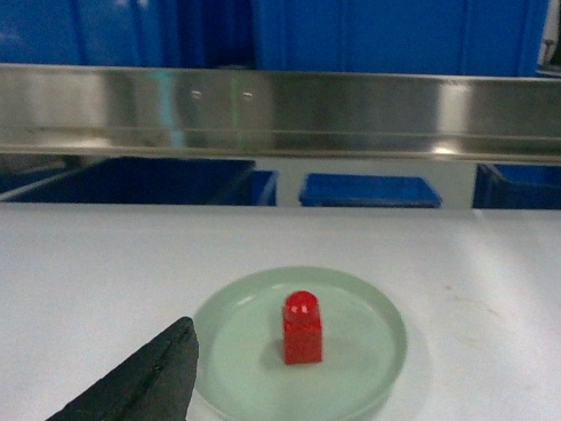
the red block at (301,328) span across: 30 millimetres
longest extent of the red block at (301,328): 59 millimetres
